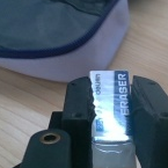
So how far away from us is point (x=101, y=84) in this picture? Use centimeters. About 10.2 centimeters.
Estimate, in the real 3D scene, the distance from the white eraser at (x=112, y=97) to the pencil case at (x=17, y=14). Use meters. About 0.189 meters.
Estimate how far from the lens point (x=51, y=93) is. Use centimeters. About 19.4 centimeters.
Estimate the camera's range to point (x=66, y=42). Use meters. About 0.217 meters.
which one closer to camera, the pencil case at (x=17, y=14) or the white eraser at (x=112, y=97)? The white eraser.
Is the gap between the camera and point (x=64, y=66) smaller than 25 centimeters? Yes.
